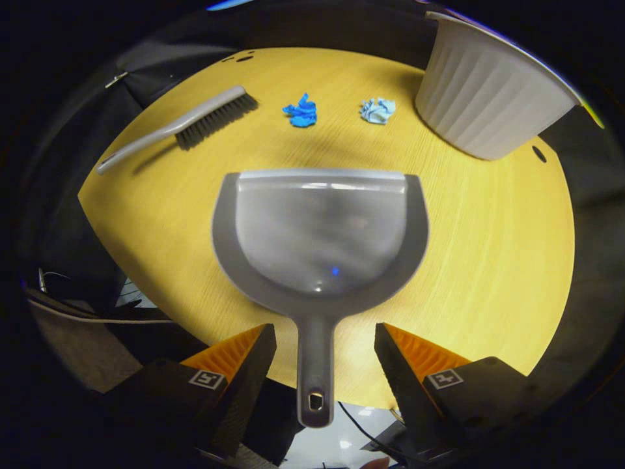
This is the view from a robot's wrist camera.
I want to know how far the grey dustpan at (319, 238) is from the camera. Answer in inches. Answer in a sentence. The z-distance from the camera to the grey dustpan at (319, 238) is 8.2 inches.
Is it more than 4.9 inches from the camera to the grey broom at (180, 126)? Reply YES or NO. YES
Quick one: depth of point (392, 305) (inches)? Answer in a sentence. In this image, the depth of point (392, 305) is roughly 7.4 inches.
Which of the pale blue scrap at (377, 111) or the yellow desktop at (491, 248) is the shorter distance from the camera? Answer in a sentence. The nearer to the camera, of the pale blue scrap at (377, 111) and the yellow desktop at (491, 248), is the yellow desktop.
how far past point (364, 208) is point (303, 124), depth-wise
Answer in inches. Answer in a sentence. The difference in camera distance, point (303, 124) minus point (364, 208), is 1.8 inches.
